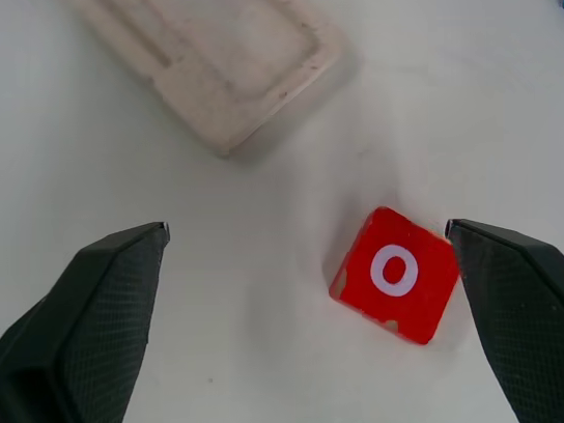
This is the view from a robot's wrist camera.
### Is the point at (361, 306) in excess of 8 inches from the lens? Yes or no?
no

### Tell me: the point at (216, 22) or the point at (560, 407), which is nearer the camera?
the point at (560, 407)

### How far off is the point at (128, 368) from whoever took this picture? Roughly is fine.
3 inches

### How far off is the point at (132, 64) from whoever took this picture? Roughly is fine.
5 inches

### Determine the distance from the point at (361, 306) to the point at (82, 309). Roughly is fine.
3 inches

### What's the straight distance from the point at (85, 386) over to the point at (132, 64)? Roughly is fine.
4 inches

